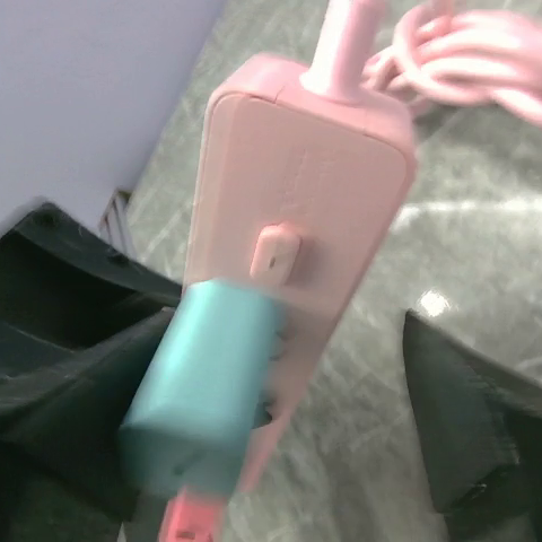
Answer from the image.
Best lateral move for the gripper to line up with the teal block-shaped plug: left.
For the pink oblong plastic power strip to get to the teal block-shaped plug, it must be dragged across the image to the left.
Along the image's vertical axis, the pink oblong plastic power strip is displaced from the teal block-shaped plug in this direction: up.
